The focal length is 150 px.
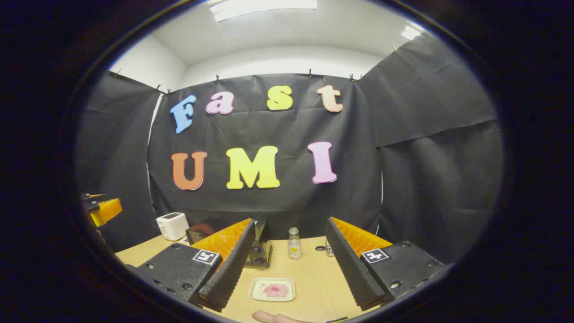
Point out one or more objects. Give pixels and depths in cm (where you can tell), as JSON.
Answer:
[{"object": "oven", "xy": [260, 249], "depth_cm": 44.9}, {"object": "small clear bottle", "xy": [294, 242]}]

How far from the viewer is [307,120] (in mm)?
967

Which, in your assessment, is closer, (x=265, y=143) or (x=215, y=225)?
(x=215, y=225)

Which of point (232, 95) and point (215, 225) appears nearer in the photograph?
point (215, 225)

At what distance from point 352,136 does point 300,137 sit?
0.396 m

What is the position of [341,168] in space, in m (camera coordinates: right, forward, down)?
(0.368, 0.945, 0.025)

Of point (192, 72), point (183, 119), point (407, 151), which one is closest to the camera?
point (407, 151)

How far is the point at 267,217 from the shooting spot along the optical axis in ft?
2.915

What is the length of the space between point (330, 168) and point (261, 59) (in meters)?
1.469

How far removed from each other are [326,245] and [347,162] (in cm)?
63.1

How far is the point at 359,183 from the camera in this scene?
0.934m

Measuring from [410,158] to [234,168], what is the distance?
113.4 centimetres

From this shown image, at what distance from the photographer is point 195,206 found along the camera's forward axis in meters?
0.858

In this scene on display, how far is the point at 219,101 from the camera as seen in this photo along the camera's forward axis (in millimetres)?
947

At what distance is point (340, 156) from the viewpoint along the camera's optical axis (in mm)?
948

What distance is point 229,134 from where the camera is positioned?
937 mm

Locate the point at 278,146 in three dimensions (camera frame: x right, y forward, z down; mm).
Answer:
(-61, 948, -141)

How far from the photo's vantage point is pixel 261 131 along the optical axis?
0.952 m
